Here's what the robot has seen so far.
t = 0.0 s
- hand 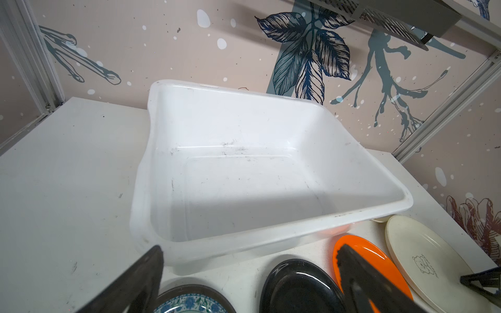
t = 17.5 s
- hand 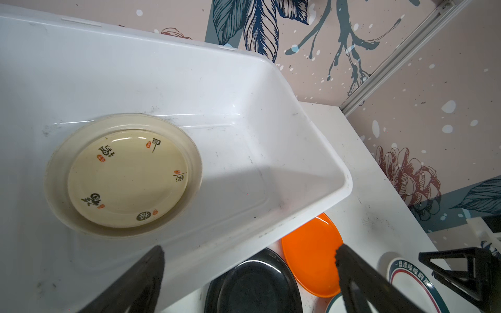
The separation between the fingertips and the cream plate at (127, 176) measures 25.9 centimetres.
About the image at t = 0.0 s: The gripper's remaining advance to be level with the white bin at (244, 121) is 36.5 centimetres.
